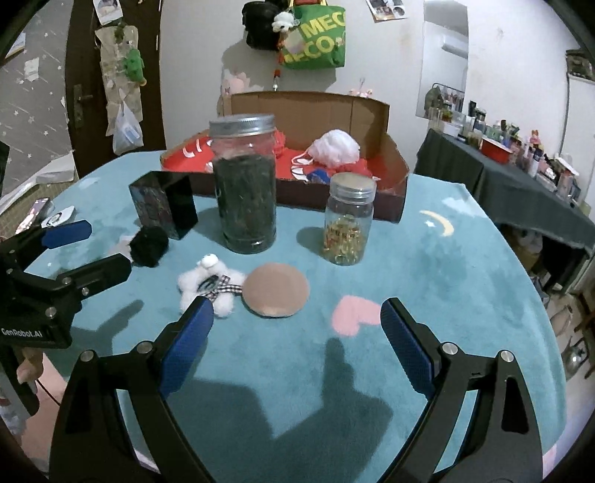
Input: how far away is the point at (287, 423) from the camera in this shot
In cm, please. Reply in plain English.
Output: The camera is separated from the point at (287, 423) by 10.2 centimetres.
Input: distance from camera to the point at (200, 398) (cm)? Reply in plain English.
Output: Relative to the camera, the point at (200, 398) sits at a depth of 10.9 centimetres.
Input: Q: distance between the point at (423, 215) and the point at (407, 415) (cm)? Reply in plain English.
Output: Taking depth into account, the point at (423, 215) and the point at (407, 415) are 27.6 centimetres apart.
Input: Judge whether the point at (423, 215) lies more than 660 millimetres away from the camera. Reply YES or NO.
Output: NO.
